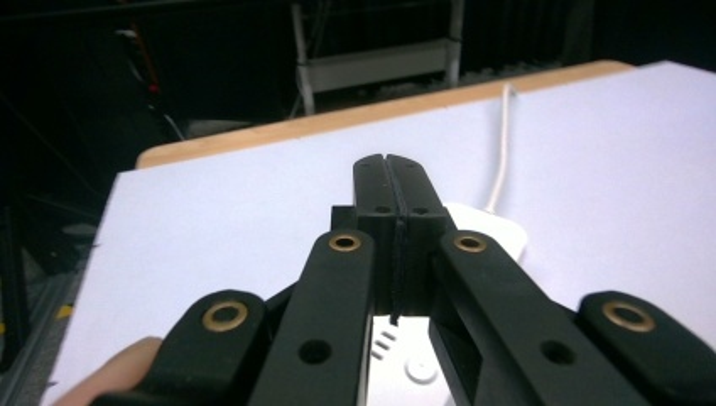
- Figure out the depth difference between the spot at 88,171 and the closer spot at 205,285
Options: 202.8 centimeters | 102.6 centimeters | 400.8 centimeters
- 102.6 centimeters
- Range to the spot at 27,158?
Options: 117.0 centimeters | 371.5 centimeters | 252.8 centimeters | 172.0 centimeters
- 117.0 centimeters
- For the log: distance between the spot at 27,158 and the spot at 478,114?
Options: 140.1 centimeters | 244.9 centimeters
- 140.1 centimeters
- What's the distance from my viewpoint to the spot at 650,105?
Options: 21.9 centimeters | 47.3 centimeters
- 47.3 centimeters
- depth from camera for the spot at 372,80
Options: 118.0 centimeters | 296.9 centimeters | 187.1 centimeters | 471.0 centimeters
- 187.1 centimeters
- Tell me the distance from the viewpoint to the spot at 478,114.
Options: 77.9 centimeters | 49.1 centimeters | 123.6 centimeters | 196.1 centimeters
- 49.1 centimeters
